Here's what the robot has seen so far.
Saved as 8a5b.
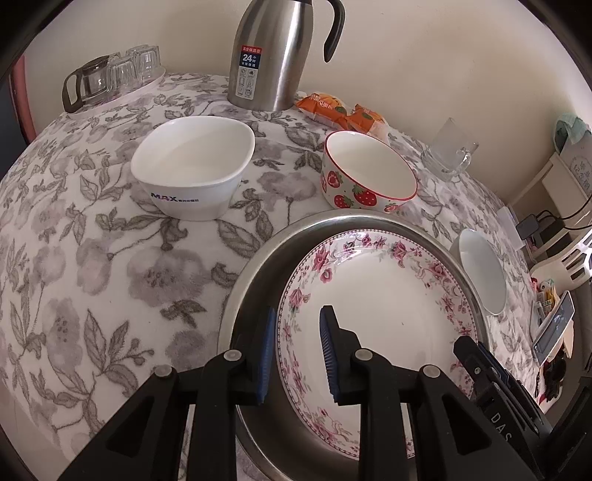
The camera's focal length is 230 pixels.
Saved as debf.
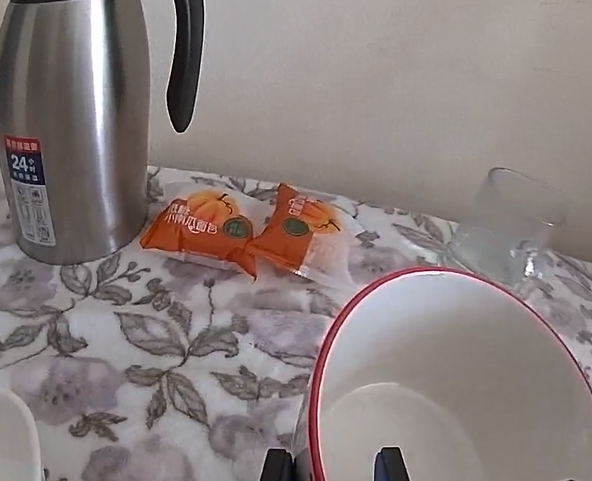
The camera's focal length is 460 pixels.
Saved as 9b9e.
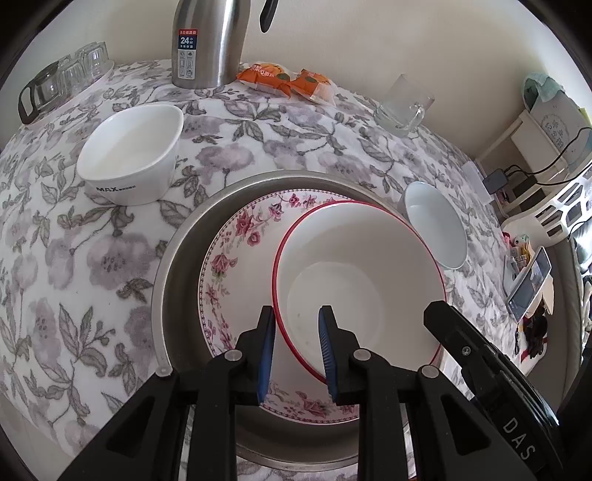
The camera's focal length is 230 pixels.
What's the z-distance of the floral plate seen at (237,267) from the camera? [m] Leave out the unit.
0.17
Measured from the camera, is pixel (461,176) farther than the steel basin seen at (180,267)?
yes
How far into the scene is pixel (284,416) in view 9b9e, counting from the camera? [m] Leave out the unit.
0.11
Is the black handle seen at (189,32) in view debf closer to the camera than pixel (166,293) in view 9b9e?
no
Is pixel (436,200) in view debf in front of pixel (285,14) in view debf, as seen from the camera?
no
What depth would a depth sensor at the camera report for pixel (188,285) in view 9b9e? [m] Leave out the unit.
0.13
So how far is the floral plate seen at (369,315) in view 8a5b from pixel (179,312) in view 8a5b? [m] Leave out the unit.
0.15
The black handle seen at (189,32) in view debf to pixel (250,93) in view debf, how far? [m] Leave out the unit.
0.20
